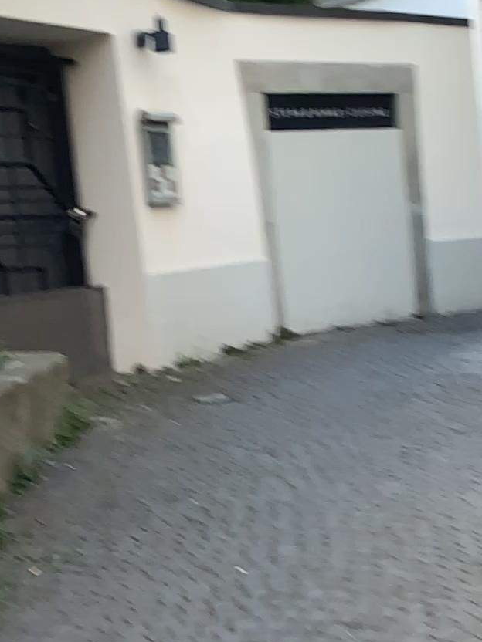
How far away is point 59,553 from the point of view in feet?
13.2

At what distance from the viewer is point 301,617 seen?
3.26 m

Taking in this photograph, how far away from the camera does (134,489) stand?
4828 millimetres

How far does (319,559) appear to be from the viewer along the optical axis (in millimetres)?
3742
